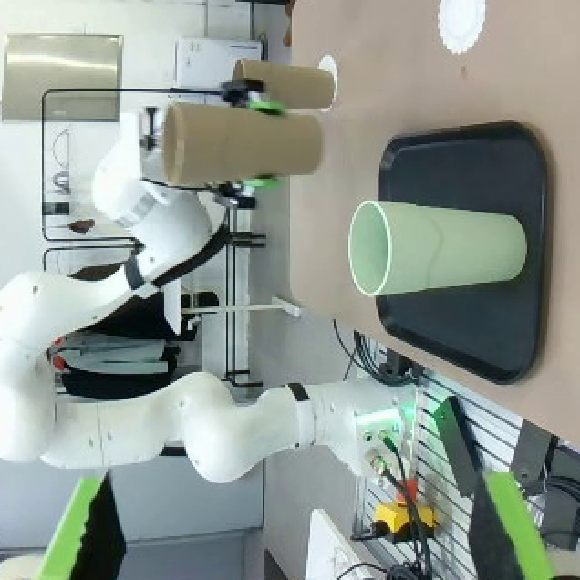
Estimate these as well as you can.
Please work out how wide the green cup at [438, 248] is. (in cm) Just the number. 7.4
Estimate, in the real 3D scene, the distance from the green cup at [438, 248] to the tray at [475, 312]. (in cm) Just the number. 16.6
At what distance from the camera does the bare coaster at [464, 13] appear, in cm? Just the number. 66.8
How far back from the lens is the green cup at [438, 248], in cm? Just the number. 56.3
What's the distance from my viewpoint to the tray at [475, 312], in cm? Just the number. 69.6
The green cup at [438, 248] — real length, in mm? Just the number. 175
